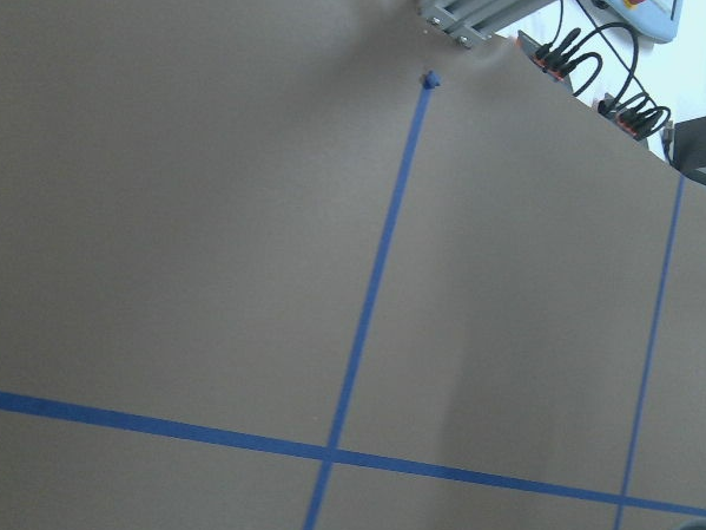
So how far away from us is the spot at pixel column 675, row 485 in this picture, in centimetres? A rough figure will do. 67 centimetres
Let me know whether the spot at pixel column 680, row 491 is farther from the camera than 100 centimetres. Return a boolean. false
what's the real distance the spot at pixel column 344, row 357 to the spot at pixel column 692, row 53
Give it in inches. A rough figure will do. 33 inches
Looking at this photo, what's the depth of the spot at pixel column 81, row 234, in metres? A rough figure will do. 0.34 metres
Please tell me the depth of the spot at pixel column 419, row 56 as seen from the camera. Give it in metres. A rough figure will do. 0.48 metres
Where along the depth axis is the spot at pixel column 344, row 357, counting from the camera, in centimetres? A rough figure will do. 43 centimetres
